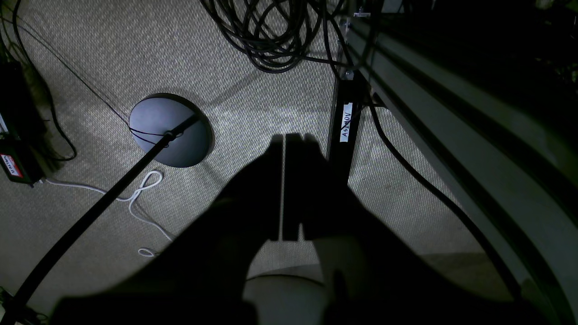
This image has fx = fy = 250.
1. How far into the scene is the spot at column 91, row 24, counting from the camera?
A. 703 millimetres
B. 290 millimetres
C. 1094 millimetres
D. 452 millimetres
D. 452 millimetres
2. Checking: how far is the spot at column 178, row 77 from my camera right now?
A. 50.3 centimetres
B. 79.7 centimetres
A. 50.3 centimetres
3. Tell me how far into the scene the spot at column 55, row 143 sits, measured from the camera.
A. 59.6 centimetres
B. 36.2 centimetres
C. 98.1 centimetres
A. 59.6 centimetres
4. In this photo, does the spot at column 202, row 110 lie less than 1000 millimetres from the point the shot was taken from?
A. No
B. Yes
B. Yes
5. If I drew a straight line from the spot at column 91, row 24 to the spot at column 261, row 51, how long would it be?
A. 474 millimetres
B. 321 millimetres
B. 321 millimetres
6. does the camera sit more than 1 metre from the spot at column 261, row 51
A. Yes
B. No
B. No
